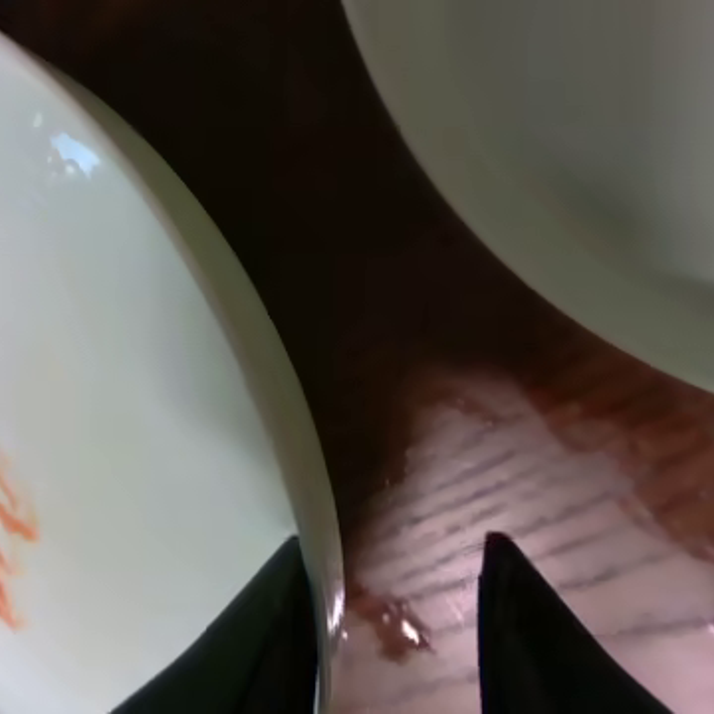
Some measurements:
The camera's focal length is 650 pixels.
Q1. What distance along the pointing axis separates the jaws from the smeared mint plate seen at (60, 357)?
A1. Around 4.3 cm

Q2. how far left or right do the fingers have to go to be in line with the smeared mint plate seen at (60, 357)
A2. 6.6 cm left

